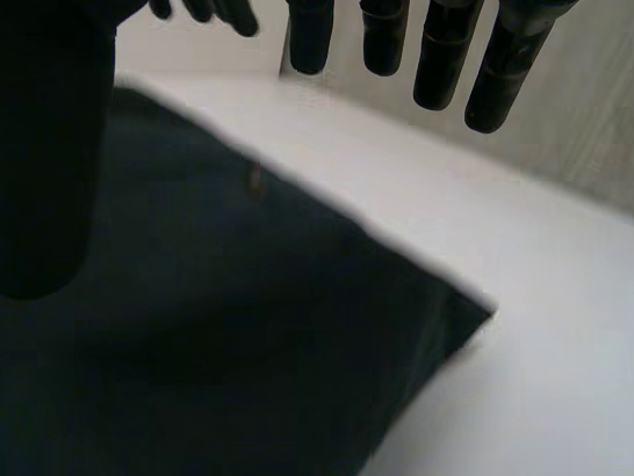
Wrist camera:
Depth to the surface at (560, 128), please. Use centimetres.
61.8 centimetres
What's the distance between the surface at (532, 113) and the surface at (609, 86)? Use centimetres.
9.1 centimetres
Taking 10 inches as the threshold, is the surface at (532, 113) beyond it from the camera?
yes
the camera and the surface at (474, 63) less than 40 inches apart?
yes
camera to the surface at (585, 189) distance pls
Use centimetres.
61.4 centimetres
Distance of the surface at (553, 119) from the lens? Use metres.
0.621 metres
